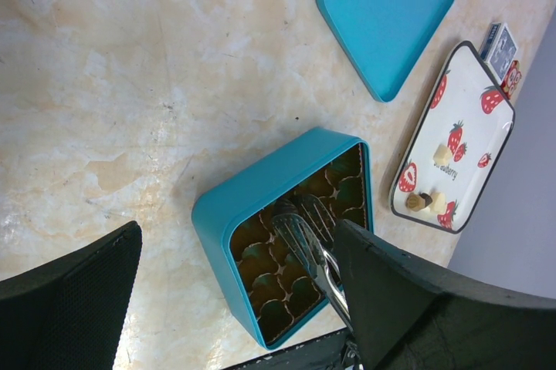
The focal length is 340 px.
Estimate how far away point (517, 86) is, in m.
0.630
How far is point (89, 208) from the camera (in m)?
0.256
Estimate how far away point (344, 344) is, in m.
0.579
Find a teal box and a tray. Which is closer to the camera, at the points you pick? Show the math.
Teal box: pixel (224, 207), depth ≈ 28.5 cm
Tray: pixel (465, 111), depth ≈ 55.7 cm
Depths: 28.5 < 55.7
Closer to the camera: teal box
